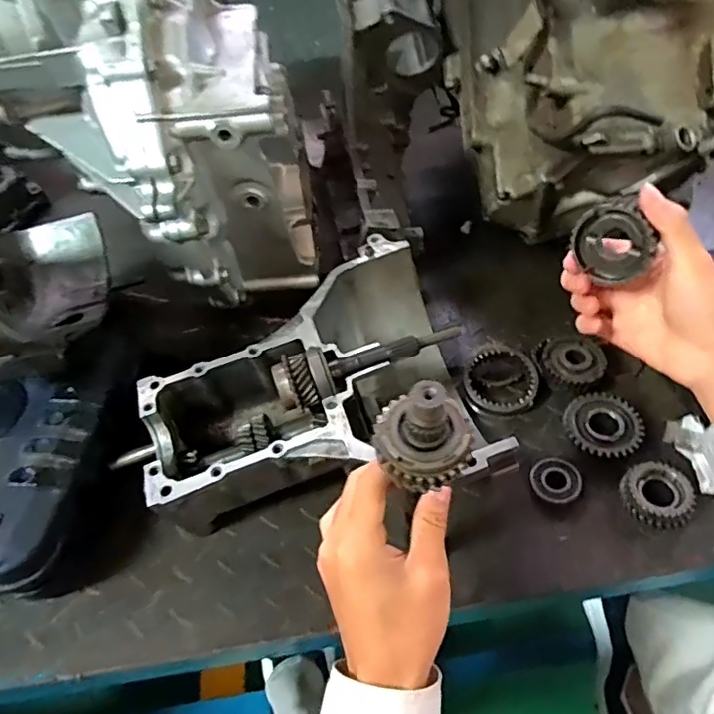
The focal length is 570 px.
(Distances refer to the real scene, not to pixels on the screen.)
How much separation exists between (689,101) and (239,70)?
430 mm

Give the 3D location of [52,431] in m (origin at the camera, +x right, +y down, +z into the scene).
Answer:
(-0.274, 0.071, 0.552)

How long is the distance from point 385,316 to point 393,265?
5.7 cm

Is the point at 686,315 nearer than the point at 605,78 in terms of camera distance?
Yes

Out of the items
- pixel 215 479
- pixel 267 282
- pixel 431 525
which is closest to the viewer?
pixel 431 525

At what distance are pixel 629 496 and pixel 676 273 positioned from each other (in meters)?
0.236

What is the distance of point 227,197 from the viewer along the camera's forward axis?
0.578 metres

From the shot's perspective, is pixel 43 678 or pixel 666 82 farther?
pixel 666 82

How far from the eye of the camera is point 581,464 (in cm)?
55.0

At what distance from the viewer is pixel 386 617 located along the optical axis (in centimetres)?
31.7

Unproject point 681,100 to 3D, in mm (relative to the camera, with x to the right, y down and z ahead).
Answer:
(324, -253, 552)

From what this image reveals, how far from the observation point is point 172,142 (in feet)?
1.661

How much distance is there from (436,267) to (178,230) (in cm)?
41.8

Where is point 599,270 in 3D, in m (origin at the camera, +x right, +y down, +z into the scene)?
(0.175, -0.061, 0.397)

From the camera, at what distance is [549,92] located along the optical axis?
21.90 inches

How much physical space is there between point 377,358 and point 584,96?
1.104 feet

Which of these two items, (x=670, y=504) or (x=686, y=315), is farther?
(x=670, y=504)

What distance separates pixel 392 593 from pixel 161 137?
15.87 inches

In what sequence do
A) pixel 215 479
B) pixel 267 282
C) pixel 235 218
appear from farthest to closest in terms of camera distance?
pixel 267 282 > pixel 235 218 > pixel 215 479

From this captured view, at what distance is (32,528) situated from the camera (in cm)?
49.9

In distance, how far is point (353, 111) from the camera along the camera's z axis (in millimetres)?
692

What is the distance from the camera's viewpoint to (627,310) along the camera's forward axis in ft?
1.381

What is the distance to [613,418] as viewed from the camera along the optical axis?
56.2 centimetres
